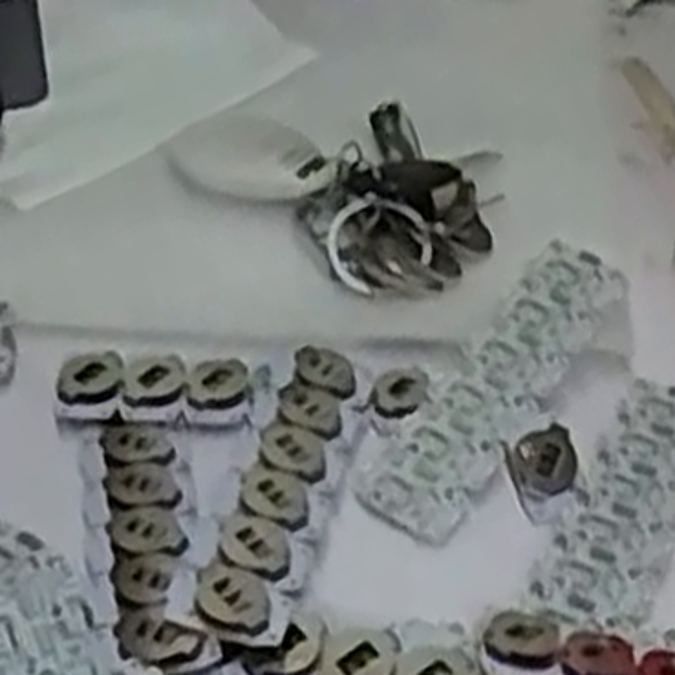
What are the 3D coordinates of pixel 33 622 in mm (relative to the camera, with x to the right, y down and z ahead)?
(-74, 70, 368)

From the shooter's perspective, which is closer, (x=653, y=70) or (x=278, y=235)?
(x=278, y=235)

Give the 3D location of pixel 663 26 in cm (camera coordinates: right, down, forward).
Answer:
(14.1, -13.4, 61.5)

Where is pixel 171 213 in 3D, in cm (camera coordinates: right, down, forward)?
(-5.6, -4.2, 49.3)

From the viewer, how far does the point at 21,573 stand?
38.2 cm

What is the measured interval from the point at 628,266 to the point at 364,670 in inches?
7.46

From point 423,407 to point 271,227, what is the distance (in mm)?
94

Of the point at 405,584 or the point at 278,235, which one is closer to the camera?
the point at 405,584

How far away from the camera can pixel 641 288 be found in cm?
47.6

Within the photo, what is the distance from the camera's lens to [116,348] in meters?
0.442

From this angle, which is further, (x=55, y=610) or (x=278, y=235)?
(x=278, y=235)

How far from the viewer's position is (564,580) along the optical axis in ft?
1.235

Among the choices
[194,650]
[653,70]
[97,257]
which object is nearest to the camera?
[194,650]

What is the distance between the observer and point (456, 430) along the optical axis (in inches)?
16.34

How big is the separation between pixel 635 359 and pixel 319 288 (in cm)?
10.1

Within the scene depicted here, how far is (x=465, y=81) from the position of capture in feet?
1.837

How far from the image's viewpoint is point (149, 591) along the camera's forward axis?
0.362 metres

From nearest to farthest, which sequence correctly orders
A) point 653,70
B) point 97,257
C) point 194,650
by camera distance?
1. point 194,650
2. point 97,257
3. point 653,70

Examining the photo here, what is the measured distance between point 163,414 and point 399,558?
82 mm

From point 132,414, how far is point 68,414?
0.018m

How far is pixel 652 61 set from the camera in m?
0.609

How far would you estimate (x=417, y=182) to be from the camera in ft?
1.553
